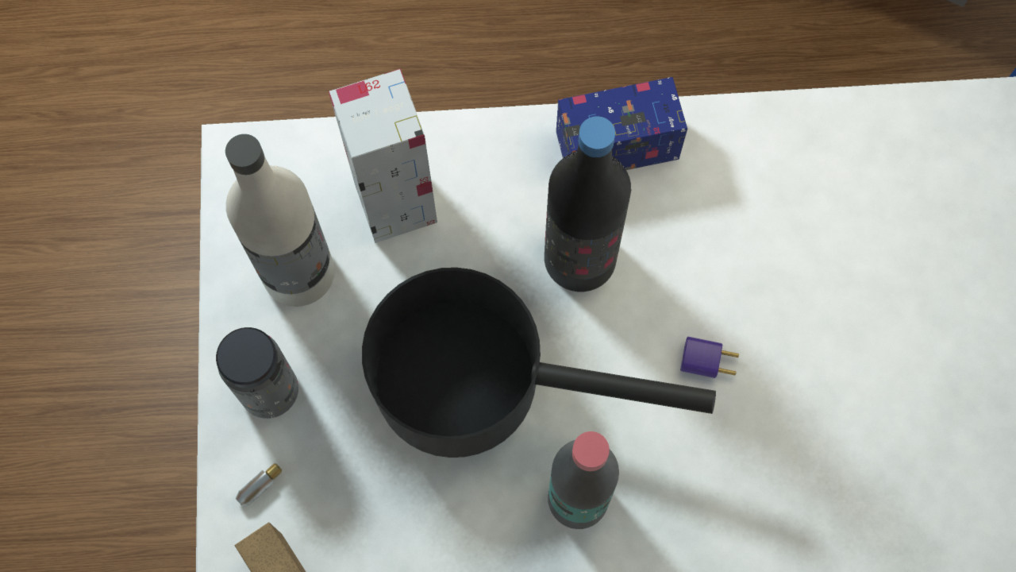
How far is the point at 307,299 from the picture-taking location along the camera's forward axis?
4.481 ft

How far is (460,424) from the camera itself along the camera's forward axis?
4.380ft

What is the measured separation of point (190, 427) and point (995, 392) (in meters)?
1.406

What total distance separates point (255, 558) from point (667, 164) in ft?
1.946

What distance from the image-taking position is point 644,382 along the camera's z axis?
4.059ft

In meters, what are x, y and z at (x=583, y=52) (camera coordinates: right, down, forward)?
(0.142, -0.440, 2.518)

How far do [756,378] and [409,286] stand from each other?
365mm

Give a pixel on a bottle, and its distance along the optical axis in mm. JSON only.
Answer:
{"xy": [583, 481], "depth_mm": 1143}

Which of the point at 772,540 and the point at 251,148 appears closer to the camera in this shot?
the point at 251,148

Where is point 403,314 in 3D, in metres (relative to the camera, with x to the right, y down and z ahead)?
(-0.106, 0.029, 1.353)

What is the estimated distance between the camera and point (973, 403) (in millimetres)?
1344

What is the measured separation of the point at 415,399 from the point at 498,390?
0.277 ft

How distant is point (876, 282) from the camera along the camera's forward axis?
4.550 ft

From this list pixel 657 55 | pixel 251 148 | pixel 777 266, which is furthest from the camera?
pixel 657 55

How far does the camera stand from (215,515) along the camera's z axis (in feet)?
4.299

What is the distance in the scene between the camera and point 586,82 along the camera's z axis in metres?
2.498

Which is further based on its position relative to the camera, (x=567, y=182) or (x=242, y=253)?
(x=242, y=253)

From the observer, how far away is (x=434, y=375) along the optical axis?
135.2 cm
